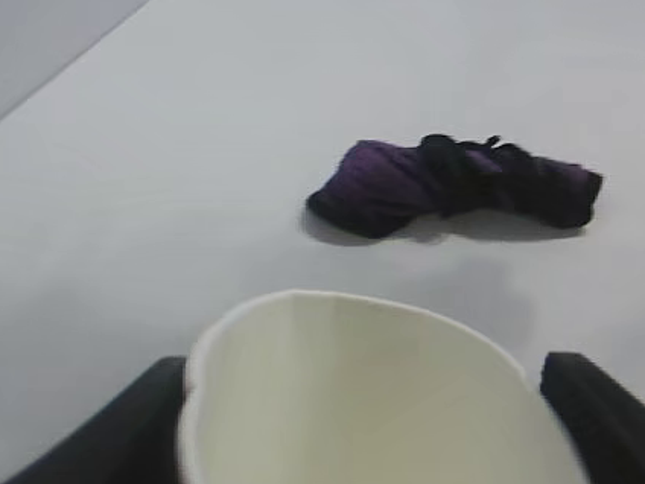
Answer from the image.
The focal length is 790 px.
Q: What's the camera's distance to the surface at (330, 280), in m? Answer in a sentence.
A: From the viewpoint of this photo, the surface at (330, 280) is 0.325 m away.
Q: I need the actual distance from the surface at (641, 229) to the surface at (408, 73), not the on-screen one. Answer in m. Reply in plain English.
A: Straight-line distance, the surface at (641, 229) to the surface at (408, 73): 0.173 m.
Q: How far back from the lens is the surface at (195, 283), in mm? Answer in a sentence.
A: The camera is separated from the surface at (195, 283) by 329 mm.
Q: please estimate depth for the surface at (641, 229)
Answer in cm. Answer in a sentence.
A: The camera is separated from the surface at (641, 229) by 34.1 cm.
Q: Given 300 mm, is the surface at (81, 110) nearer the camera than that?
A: no
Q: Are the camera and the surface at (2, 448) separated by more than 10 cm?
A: yes
